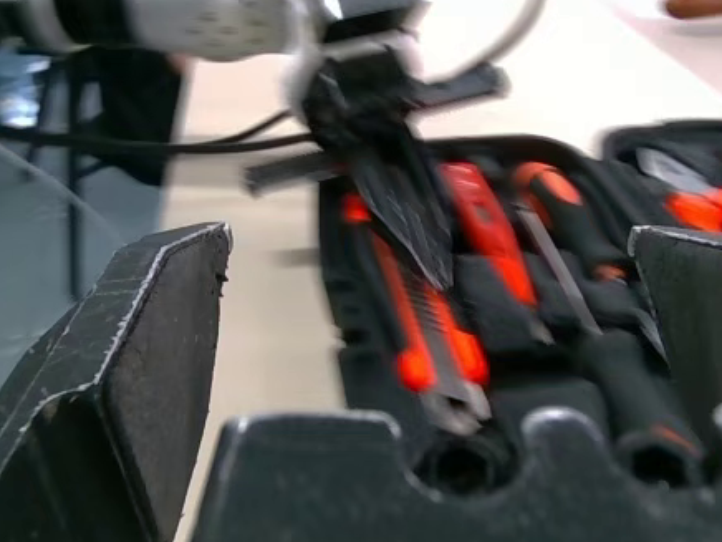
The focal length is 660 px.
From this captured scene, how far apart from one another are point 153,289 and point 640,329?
0.698ft

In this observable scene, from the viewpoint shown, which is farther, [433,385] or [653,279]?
[433,385]

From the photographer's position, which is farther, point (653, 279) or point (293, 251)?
point (293, 251)

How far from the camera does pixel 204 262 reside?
93 mm

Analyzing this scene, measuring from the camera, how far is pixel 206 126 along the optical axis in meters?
0.41

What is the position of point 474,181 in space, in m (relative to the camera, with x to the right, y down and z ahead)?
(0.055, -0.044, 0.311)

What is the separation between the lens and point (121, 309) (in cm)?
6.8

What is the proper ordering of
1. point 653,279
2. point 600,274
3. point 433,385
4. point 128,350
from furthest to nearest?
point 600,274
point 433,385
point 653,279
point 128,350

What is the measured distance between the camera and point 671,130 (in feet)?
1.15

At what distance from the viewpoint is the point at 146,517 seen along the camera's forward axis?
69 millimetres

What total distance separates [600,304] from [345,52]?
0.461 feet

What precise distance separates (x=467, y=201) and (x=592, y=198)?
64 mm

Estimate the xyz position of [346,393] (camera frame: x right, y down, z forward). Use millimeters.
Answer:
(-4, 38, 208)

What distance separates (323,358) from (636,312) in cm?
12.0

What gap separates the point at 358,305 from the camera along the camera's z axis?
0.24 meters

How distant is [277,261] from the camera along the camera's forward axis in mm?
297

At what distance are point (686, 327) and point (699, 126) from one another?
0.32 metres

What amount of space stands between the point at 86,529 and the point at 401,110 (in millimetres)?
227

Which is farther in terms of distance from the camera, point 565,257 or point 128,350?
point 565,257

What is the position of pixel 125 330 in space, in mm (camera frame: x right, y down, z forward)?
(-23, 6, 65)

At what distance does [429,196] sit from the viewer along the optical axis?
269 millimetres

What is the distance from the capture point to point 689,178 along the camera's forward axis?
31.7 cm

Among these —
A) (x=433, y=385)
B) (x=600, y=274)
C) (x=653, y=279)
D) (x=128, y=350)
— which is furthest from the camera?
(x=600, y=274)
